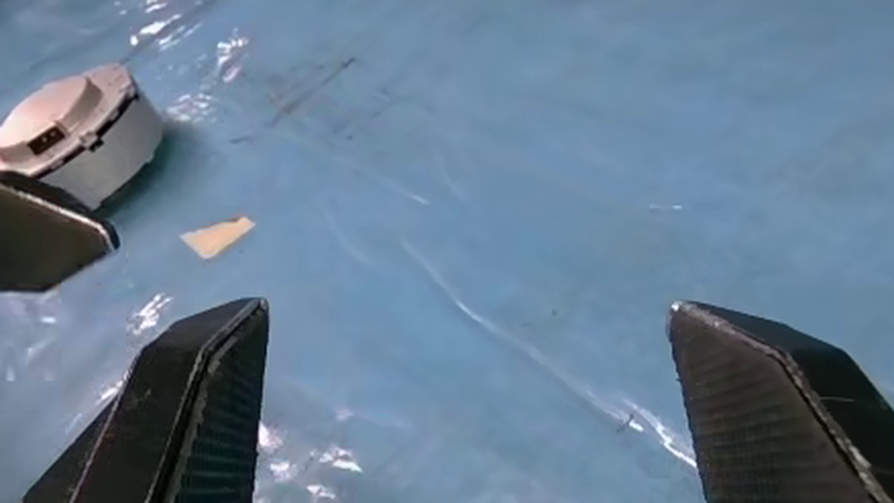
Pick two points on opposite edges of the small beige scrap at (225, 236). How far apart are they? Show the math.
True span ≈ 2.8 cm
Endpoints: (191, 248), (253, 227)
Apparent span = sqrt((253 - 191)^2 + (248 - 227)^2) = 65 px
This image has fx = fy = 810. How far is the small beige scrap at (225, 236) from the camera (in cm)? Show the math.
Depth = focal length * true span / apparent span = 810 * 2.8 / 65 = 34.9 cm
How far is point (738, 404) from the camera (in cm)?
8.7
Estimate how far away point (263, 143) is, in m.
0.364
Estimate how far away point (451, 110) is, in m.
0.324
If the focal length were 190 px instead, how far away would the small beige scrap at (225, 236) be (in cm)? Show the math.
Depth = focal length * true span / apparent span = 190 * 2.8 / 65 = 8.2 cm
